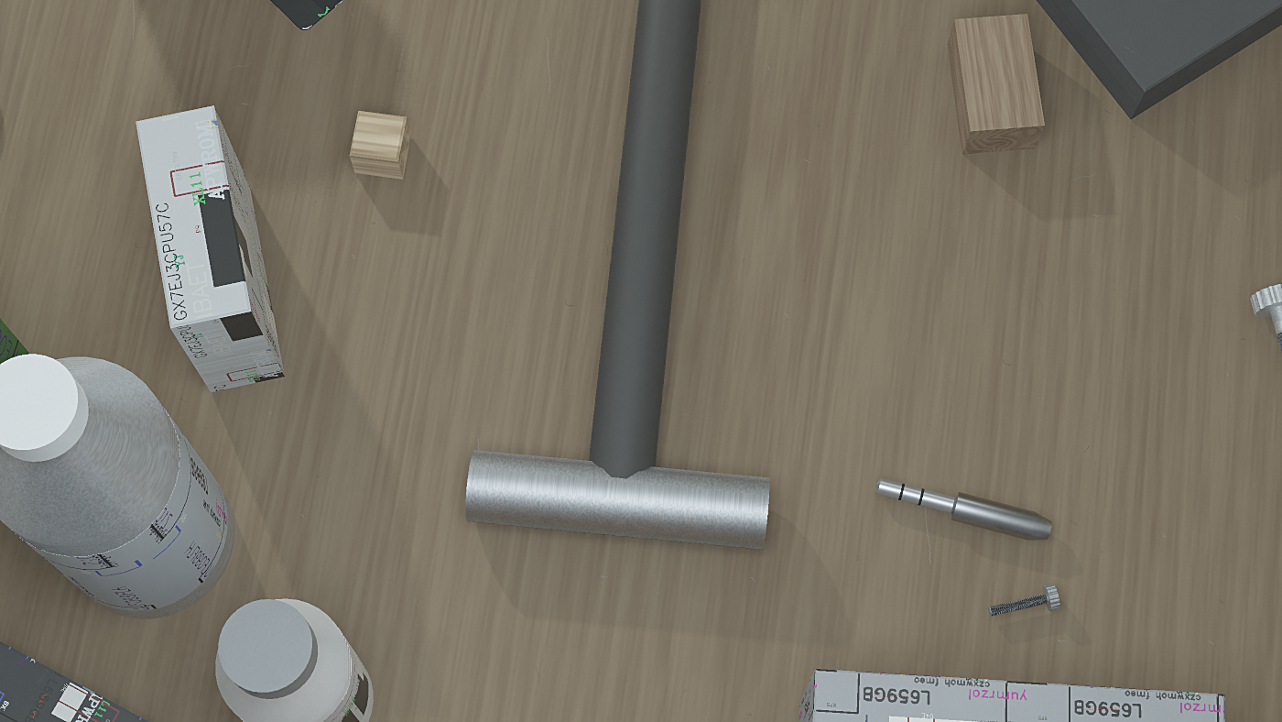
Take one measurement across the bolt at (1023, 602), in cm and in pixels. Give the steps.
Physical size ≈ 2.6 cm
Opposite edges: (988, 610), (1058, 596)
Apparent size = √((1058 − 988)² + (610 − 596)²) = 71 px
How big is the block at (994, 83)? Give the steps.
Physical size ≈ 5.3 cm
Opposite edges: (986, 17), (1004, 150)
Apparent size = √((1004 − 986)² + (150 − 17)²) = 134 px
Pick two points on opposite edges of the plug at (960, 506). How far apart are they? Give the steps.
Physical size ≈ 6.6 cm
Opposite edges: (876, 485), (1050, 530)
Apparent size = √((1050 − 876)² + (530 − 485)²) = 180 px
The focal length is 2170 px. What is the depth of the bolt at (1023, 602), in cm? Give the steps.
Depth = focal length × physical size / apparent size = 2170 × 2.6 / 71 = 79.5 cm
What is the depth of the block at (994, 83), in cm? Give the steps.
Depth = focal length × physical size / apparent size = 2170 × 5.3 / 134 = 85.8 cm
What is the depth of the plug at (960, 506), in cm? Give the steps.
Depth = focal length × physical size / apparent size = 2170 × 6.6 / 180 = 79.6 cm
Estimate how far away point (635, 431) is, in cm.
79.9
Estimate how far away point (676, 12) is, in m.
0.85
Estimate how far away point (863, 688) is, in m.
0.72
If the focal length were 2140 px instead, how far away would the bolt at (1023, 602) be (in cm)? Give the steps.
Depth = focal length × physical size / apparent size = 2140 × 2.6 / 71 = 78.4 cm
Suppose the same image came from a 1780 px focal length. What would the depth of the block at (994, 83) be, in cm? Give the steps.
Depth = focal length × physical size / apparent size = 1780 × 5.3 / 134 = 70.4 cm
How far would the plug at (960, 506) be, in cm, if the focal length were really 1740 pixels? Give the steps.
Depth = focal length × physical size / apparent size = 1740 × 6.6 / 180 = 63.8 cm
